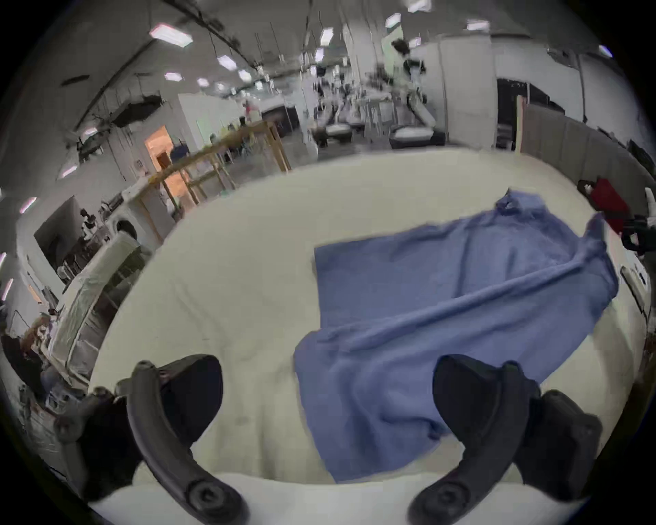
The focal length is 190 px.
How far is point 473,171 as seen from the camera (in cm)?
52.4

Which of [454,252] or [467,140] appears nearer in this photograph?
[454,252]

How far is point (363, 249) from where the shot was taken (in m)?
0.324

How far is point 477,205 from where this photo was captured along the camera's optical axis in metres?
0.377

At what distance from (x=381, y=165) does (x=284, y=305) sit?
640 millimetres

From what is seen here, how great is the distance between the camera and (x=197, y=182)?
215.5 centimetres

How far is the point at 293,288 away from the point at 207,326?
0.564 feet

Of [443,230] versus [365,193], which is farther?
[365,193]

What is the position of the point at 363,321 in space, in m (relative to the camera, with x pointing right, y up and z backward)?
(0.044, -0.073, -0.234)

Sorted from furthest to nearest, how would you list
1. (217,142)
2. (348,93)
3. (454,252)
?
1. (348,93)
2. (217,142)
3. (454,252)

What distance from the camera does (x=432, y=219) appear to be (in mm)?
368

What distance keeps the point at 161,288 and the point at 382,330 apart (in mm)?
564

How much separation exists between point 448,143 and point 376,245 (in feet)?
11.105

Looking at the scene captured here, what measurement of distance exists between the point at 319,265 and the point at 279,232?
0.179 metres

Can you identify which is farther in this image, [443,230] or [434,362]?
[443,230]

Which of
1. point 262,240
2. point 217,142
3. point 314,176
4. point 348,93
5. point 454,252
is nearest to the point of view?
point 454,252

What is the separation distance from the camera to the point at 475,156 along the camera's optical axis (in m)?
0.657

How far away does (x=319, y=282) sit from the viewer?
0.300 meters

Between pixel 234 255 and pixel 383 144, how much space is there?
3.189 metres

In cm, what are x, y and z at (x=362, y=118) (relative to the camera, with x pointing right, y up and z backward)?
(77.4, 326.1, -356.0)

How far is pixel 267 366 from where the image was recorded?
221mm

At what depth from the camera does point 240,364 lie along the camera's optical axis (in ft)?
0.748

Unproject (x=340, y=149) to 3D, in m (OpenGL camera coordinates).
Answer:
(0.202, 1.956, -2.965)
